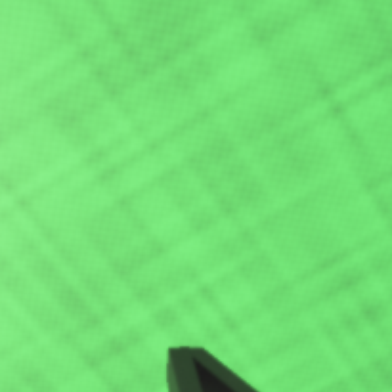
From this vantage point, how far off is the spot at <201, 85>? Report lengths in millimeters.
Roughly 212 mm.

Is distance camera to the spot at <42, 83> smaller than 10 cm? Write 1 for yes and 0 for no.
0

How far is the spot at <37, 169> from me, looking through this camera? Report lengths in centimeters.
Maybe 21.6 cm.

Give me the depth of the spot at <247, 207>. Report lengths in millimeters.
231 mm.

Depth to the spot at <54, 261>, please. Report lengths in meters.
It's roughly 0.230 m from the lens.

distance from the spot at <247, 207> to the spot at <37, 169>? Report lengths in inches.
Roughly 2.2 in in a straight line.

